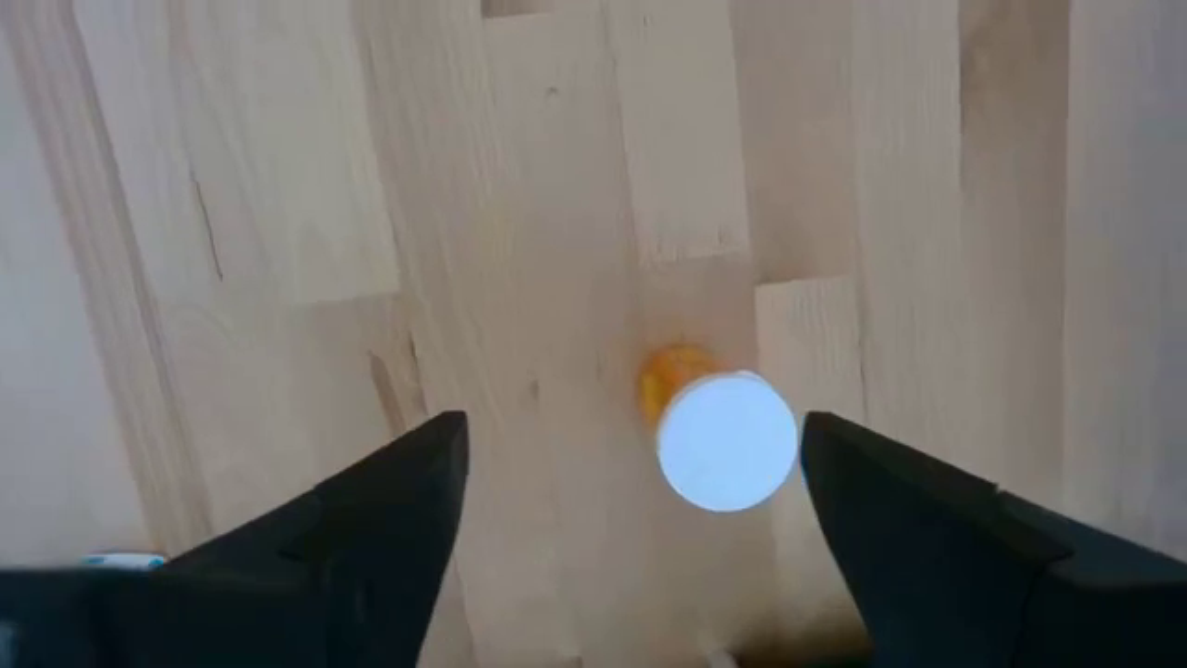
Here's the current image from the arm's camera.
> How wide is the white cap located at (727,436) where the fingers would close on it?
about 4.3 centimeters
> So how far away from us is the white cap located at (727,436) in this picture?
about 18.5 centimeters
